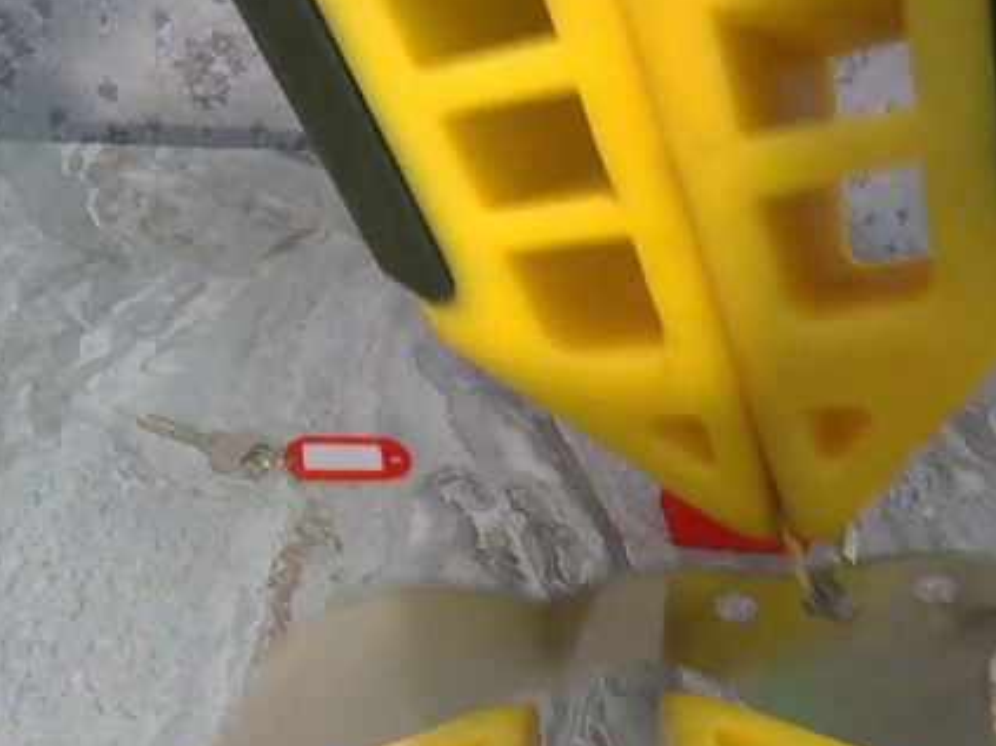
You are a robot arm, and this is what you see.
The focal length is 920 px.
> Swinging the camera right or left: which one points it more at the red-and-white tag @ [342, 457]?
Left.
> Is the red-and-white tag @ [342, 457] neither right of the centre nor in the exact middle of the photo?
Yes.
